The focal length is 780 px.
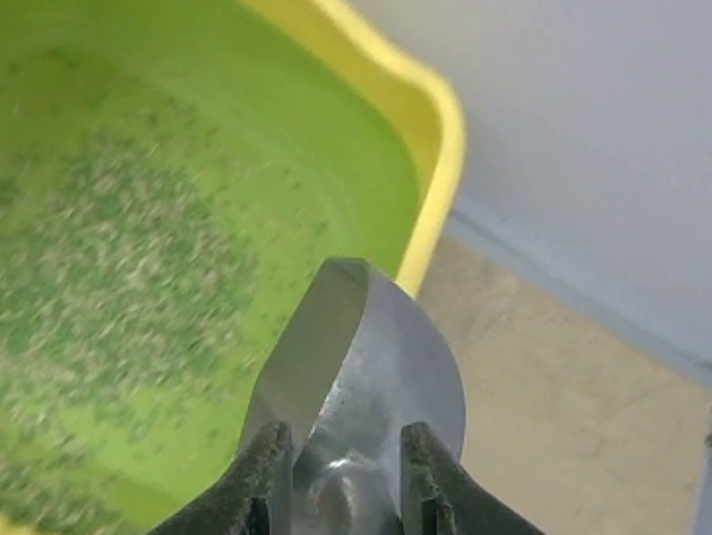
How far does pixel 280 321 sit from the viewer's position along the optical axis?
46.9 cm

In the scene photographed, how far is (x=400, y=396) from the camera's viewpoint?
162 mm

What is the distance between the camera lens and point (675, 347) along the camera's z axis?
23.69 inches

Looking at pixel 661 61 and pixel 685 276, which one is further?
pixel 685 276

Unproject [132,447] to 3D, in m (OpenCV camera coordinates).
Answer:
(-0.123, 0.099, 0.416)

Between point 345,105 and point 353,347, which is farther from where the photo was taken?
point 345,105

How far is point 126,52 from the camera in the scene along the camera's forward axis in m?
0.467

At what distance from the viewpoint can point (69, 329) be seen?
417mm

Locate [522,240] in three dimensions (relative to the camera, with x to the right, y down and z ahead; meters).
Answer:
(0.119, -0.018, 0.562)

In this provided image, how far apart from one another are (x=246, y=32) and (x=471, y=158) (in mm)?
162

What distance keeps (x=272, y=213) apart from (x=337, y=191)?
4.2 cm

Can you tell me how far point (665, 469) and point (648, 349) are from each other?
0.092 meters

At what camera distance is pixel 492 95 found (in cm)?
45.1

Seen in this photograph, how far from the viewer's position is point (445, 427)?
0.554 feet

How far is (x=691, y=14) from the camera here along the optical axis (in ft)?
1.168

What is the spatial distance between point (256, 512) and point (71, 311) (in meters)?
0.354

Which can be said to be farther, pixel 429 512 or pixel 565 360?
pixel 565 360

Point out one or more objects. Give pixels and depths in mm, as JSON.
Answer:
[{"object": "scoop", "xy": [351, 364], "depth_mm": 159}]
